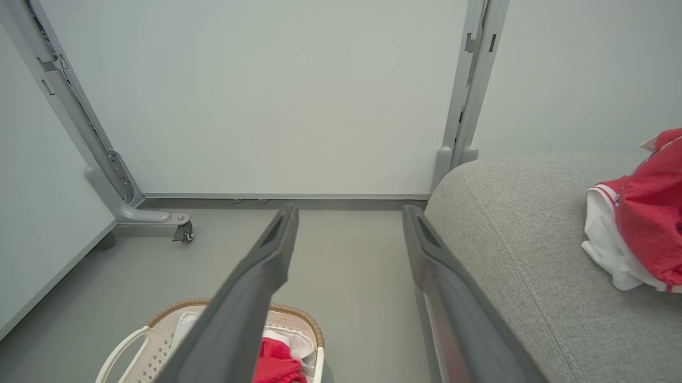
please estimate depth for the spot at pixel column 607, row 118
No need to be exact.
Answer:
about 0.61 meters
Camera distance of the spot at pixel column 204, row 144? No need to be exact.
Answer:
about 0.72 meters
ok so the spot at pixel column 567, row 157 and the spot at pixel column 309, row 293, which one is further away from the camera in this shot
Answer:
the spot at pixel column 309, row 293
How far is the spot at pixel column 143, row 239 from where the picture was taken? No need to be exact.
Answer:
about 0.77 meters
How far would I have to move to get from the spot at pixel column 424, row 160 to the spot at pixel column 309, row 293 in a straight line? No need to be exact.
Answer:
about 0.45 meters
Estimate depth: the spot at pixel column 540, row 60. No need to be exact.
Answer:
about 0.56 meters
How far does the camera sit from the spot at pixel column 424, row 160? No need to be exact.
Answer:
about 0.71 meters
